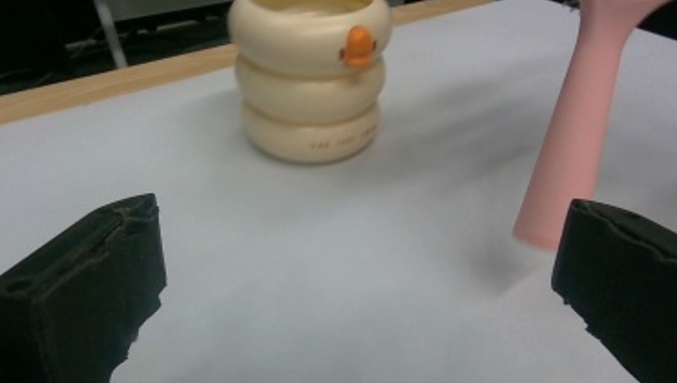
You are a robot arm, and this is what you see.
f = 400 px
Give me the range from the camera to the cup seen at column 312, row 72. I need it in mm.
228 mm
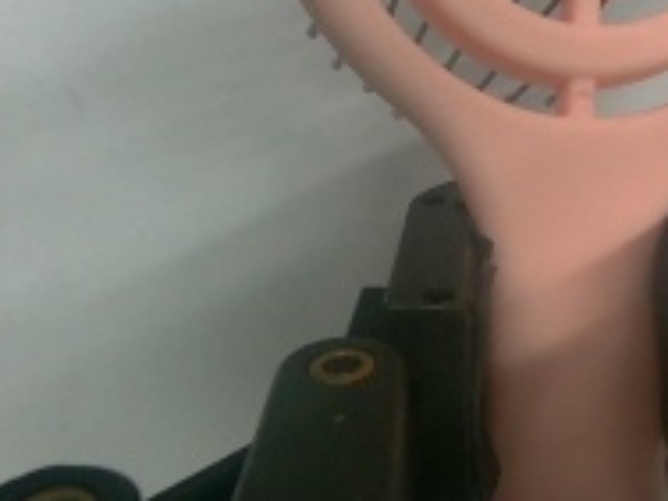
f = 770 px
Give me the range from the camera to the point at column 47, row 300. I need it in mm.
151 mm
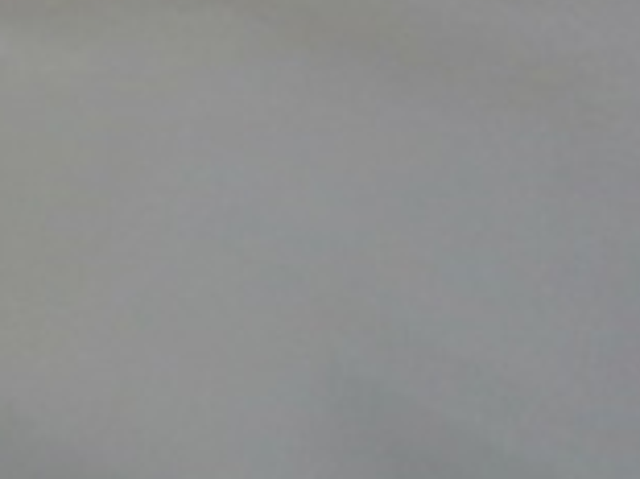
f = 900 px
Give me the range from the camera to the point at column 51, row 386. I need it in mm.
202 mm
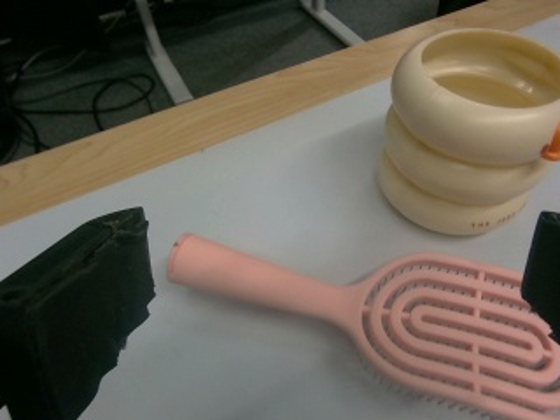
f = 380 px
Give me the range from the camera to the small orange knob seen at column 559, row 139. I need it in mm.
176 mm
